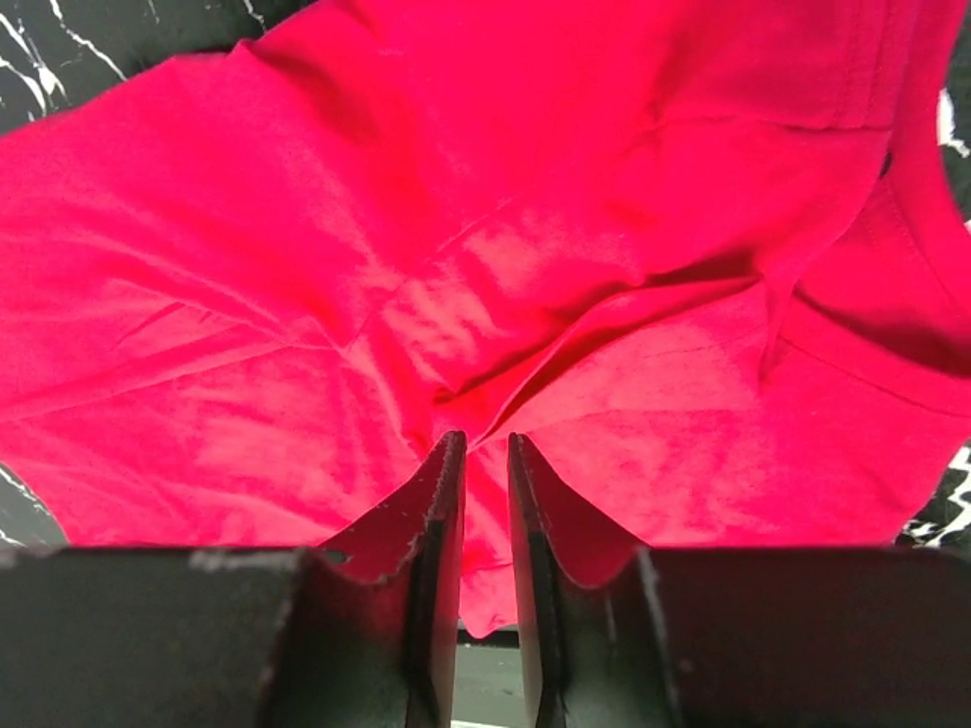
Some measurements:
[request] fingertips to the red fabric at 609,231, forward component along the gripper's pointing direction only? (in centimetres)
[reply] 8.3 centimetres.
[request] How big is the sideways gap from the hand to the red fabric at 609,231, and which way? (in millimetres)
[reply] Right: 42 millimetres.
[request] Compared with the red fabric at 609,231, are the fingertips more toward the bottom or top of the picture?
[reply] Bottom.
